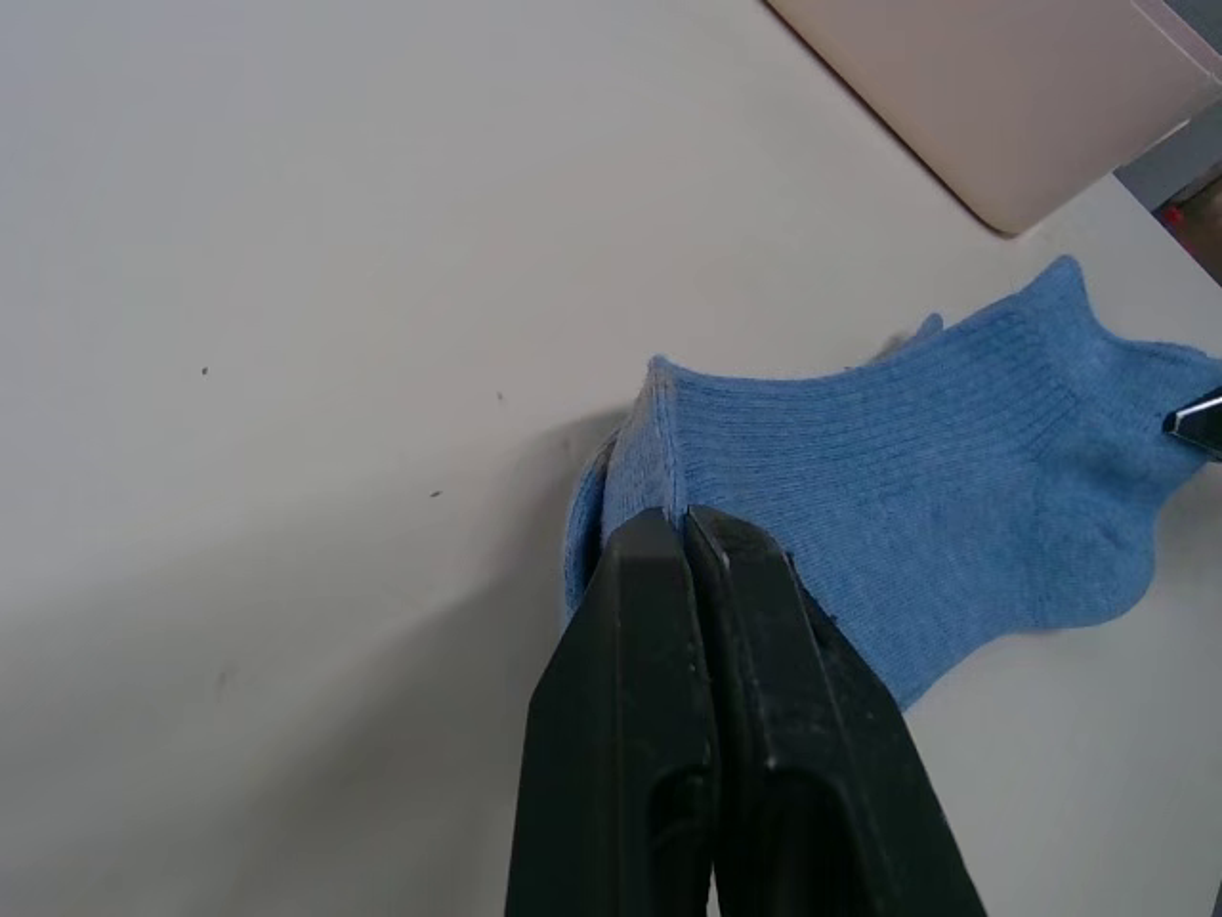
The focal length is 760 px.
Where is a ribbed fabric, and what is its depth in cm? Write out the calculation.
Location: (965, 488)
Edges: (865, 367), (940, 674)
Apparent span = √((940 − 865)² + (674 − 367)²) = 316 px
Real span ≈ 7.0 cm
Distance = focal length × real span / apparent span = 760 × 7.0 / 316 = 16.8 cm
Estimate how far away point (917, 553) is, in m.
0.171
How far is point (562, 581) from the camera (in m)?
0.138
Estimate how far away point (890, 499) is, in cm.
17.1
